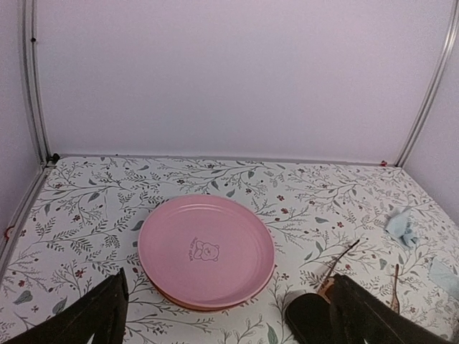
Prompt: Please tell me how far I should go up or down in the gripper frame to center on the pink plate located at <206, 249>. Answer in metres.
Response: Down by 0.174 metres

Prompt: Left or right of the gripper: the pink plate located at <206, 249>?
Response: Left

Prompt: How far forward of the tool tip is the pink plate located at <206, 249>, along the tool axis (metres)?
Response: 0.204 metres

